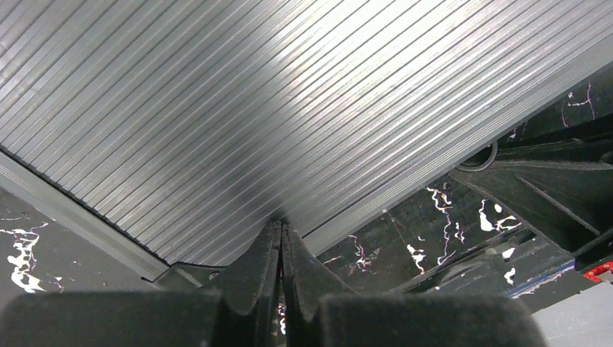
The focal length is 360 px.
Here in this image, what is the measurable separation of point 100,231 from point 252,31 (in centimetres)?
9.4

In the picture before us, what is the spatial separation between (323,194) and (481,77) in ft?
0.228

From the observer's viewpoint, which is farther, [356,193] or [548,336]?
[548,336]

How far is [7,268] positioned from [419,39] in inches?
11.99

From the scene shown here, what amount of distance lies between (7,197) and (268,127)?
0.670 feet

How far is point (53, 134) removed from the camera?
11.5 centimetres

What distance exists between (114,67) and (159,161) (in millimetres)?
34

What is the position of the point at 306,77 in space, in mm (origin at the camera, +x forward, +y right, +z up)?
(120, 0, 32)

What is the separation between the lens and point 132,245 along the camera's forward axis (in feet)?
0.450

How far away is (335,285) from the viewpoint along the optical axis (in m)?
0.083

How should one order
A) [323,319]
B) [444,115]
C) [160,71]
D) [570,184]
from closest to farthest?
[323,319], [160,71], [444,115], [570,184]

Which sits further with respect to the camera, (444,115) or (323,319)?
(444,115)

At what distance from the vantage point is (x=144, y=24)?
106mm

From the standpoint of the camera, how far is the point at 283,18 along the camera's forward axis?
111 millimetres

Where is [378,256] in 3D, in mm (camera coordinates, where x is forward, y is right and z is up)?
(312, 62, -72)

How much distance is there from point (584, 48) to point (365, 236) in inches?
7.75

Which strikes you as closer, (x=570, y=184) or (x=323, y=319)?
(x=323, y=319)

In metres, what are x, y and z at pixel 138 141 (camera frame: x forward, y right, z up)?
(0.121, -0.058, 0.011)

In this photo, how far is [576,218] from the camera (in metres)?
0.193

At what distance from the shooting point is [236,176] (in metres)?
0.132

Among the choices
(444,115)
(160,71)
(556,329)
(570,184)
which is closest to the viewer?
(160,71)

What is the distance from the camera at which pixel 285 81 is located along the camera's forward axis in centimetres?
12.0

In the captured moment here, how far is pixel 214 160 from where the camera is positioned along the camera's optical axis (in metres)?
0.128
